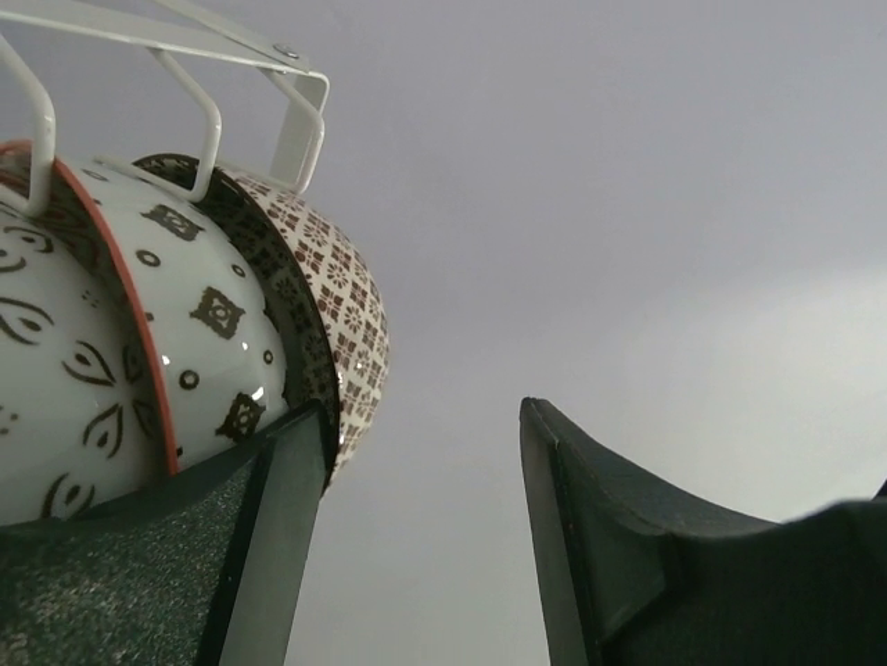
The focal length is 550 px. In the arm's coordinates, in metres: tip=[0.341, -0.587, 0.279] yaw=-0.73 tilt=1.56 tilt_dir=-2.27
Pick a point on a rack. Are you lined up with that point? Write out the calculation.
Rack: at (223, 40)
Spot straight below the gripper: (341, 385)
Gap right in the image ≈ 0.031 m, after correcting for the viewing angle (in raw pixels, the point is left of the landing spot)
Gap up in the image ≈ -0.086 m, after correcting for the viewing angle (in raw pixels, the point is above the landing spot)
Image right, in the arm's axes = (cos(yaw), sin(yaw)) = (cos(-0.73), sin(-0.73)) = (0.745, -0.667)
Image up, in the arm's axes = (-sin(yaw), cos(yaw)) = (0.667, 0.745)
Move = gap right × image right + gap up × image up = 0.031 × (0.745, -0.667) + (-0.086) × (0.667, 0.745) = (-0.034, -0.085) m
New position = tip + move = (0.341, -0.587) + (-0.034, -0.085) = (0.307, -0.672) m
Distance to move = √((-0.034)² + (-0.085)²) = 0.092 m
Lined up (within 0.02 m)? 0.092 ≥ 0.02, so no
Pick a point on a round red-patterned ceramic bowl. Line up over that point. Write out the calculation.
Round red-patterned ceramic bowl: at (302, 255)
Spot straight below the gripper: (341, 385)
Gap right in the image ≈ 0.019 m, after correcting for the viewing angle (in raw pixels, the point is left of the landing spot)
Gap up in the image ≈ -0.020 m, after correcting for the viewing angle (in raw pixels, the point is above the landing spot)
Image right, in the arm's axes = (cos(yaw), sin(yaw)) = (cos(-0.73), sin(-0.73)) = (0.745, -0.667)
Image up, in the arm's axes = (-sin(yaw), cos(yaw)) = (0.667, 0.745)
Move = gap right × image right + gap up × image up = 0.019 × (0.745, -0.667) + (-0.020) × (0.667, 0.745) = (0.001, -0.028) m
New position = tip + move = (0.341, -0.587) + (0.001, -0.028) = (0.342, -0.615) m
Distance to move = √(0.001² + (-0.028)²) = 0.028 m
Lined up before the move (within 0.02 m)? 0.028 ≥ 0.02, so no
